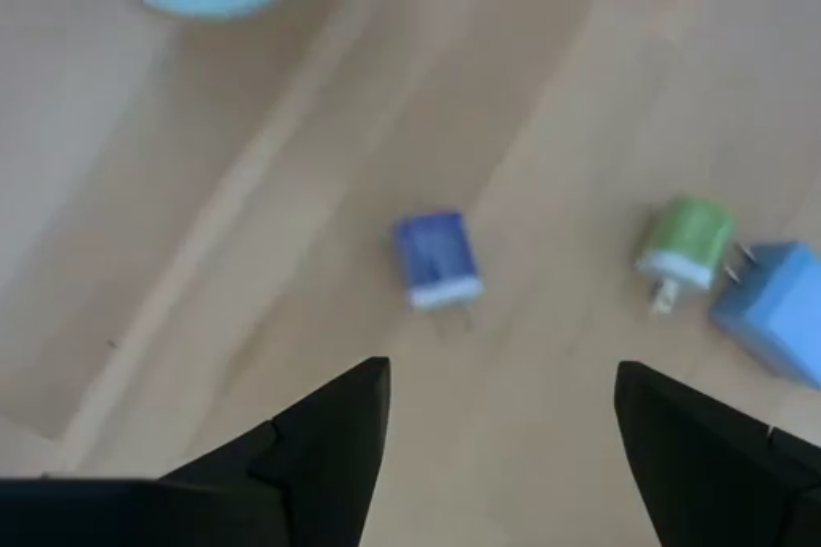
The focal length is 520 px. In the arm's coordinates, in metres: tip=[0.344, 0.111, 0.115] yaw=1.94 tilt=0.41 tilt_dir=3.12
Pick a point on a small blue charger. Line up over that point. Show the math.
Small blue charger: at (436, 263)
Spot straight below the gripper: (432, 343)
Error right in the picture ~ -0.002 m
Error up in the picture ~ 0.033 m
Picture right, in the arm's axes = (cos(yaw), sin(yaw)) = (cos(1.94), sin(1.94)) = (-0.361, 0.933)
Picture up, in the arm's axes = (-sin(yaw), cos(yaw)) = (-0.933, -0.361)
Move = error right * picture right + error up * picture up = -0.002 * (-0.361, 0.933) + 0.033 * (-0.933, -0.361) = (-0.030, -0.014) m
Target = tip + move = (0.344, 0.111) + (-0.030, -0.014) = (0.314, 0.097) m
Distance to move = sqrt((-0.030)**2 + (-0.014)**2) = 0.033 m
Lined up to begin with (within 0.02 m)? 0.033 >= 0.02, so no
